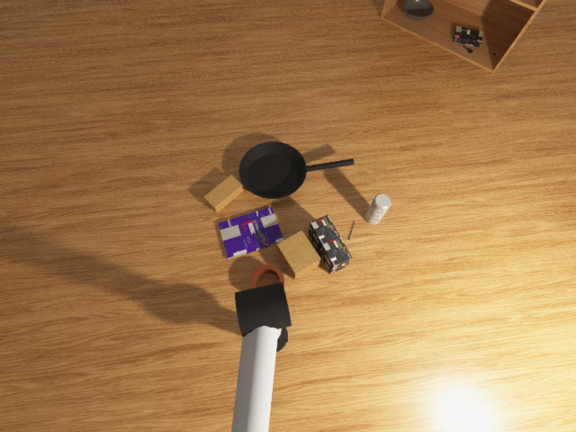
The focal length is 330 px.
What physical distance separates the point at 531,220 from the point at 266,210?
36.22 inches

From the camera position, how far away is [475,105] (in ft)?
4.462

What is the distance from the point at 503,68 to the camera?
1.451 meters

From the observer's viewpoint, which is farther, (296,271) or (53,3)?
(53,3)

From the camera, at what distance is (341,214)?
3.754 feet

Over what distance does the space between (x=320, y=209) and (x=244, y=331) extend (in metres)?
0.724

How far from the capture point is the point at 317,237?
3.342 feet

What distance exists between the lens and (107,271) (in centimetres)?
105.0

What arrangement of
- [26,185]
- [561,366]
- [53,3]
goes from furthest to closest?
[53,3] > [26,185] > [561,366]

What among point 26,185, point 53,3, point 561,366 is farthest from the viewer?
point 53,3

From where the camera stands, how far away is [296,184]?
118.8cm

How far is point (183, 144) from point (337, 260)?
2.423ft

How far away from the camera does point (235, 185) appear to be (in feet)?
3.742

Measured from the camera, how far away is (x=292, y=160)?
122.6 centimetres

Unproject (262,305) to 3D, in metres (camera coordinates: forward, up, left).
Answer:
(0.477, -0.130, 0.037)

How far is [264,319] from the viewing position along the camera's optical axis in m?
0.474

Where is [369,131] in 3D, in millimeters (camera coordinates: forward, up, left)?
(1296, 332, -321)

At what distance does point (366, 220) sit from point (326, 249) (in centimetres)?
22.4

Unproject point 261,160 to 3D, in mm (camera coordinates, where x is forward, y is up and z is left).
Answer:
(1229, 207, 99)

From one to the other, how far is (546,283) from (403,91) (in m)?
0.881

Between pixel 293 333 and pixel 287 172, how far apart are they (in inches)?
22.03

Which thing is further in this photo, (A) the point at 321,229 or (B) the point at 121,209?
(B) the point at 121,209

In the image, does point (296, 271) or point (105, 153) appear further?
point (105, 153)
